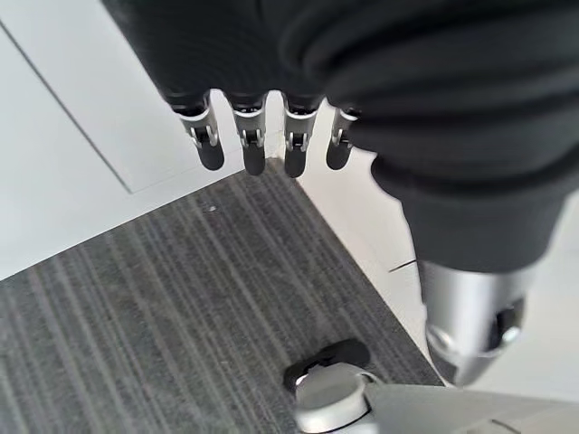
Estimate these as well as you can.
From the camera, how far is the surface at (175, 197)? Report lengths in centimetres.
68.8cm

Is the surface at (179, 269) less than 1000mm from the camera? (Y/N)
Y

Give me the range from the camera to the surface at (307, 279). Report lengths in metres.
0.676m

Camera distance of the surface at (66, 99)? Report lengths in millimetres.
373mm

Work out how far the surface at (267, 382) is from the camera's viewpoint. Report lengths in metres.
0.589m

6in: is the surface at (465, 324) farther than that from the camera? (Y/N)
N

